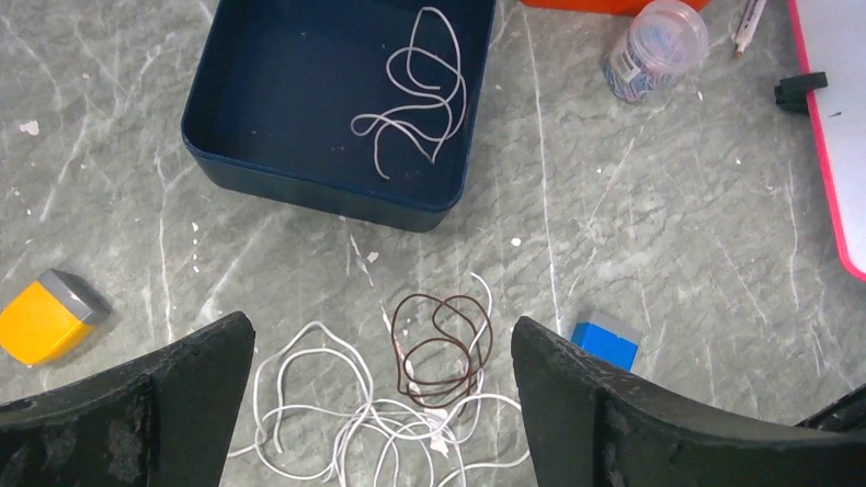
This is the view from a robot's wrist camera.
[request] The blue block at (608, 339) is the destination. Which way should the navy box at (289, 77) be pushed: left or right?
[reply] Right
[request] Ignoring horizontal offset, is the blue block at (608, 339) down or up from the navy box at (289, 77) in the frame?
[reply] Down
